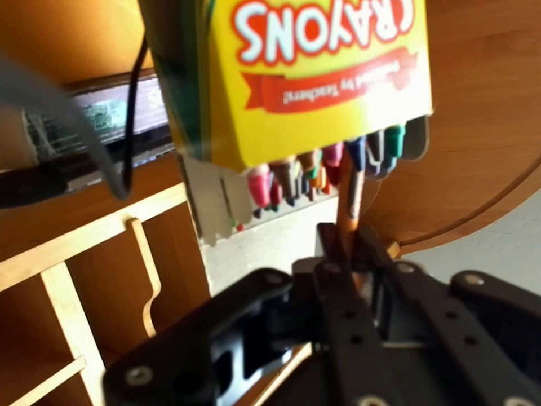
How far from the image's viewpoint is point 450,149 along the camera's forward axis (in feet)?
1.705

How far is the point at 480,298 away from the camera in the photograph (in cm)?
11.4

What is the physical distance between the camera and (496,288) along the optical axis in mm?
117

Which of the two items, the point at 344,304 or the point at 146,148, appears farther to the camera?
the point at 146,148

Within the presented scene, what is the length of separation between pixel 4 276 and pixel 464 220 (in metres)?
0.513

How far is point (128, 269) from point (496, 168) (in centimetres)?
43.2

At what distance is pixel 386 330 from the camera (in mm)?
129

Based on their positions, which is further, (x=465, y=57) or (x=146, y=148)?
(x=465, y=57)

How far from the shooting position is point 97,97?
0.170m

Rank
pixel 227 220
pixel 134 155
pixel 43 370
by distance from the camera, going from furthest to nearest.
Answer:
pixel 43 370, pixel 134 155, pixel 227 220

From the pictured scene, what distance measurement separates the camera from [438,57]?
1.595 ft

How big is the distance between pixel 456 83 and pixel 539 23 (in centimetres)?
9.4

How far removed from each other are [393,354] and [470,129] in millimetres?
474

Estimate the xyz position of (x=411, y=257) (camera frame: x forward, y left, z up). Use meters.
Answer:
(0.680, -0.232, -0.089)

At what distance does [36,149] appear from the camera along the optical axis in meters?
0.154

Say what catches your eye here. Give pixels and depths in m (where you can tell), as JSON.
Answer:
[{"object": "grey band", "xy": [17, 87]}, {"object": "crayon box", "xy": [332, 79], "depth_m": 0.115}]

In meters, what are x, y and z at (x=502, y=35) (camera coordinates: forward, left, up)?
(0.444, -0.248, 0.179)

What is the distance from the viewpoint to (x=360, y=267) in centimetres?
14.9
